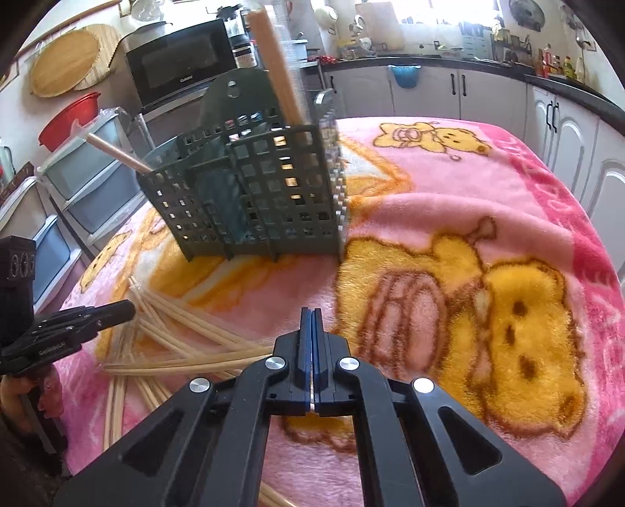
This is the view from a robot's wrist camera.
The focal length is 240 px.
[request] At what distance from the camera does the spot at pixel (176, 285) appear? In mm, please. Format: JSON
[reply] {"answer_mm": 218}
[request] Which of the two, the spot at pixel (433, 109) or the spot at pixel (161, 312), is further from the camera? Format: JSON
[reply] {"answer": "spot at pixel (433, 109)"}
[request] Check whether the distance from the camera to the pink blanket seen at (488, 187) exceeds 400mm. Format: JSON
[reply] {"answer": false}
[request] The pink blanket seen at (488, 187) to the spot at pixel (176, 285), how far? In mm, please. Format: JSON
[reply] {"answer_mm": 364}
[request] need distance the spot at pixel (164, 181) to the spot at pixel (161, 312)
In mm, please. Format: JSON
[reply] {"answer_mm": 123}
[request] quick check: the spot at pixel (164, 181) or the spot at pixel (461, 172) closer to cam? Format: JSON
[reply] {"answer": "spot at pixel (164, 181)"}
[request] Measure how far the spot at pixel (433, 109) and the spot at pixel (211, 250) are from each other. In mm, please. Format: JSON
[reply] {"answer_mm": 1424}
